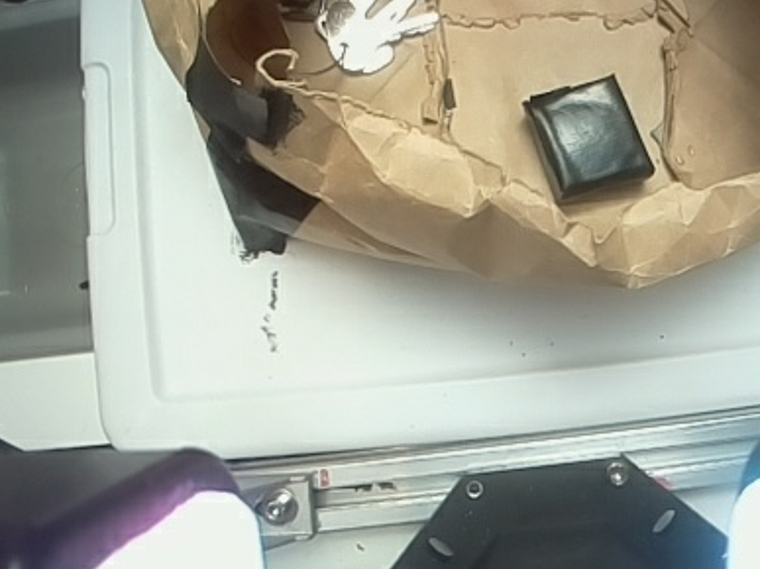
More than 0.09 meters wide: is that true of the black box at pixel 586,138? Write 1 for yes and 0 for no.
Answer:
0
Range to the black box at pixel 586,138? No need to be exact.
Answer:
Depth: 28 centimeters.
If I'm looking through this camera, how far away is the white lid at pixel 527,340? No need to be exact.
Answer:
Maybe 29 centimeters.
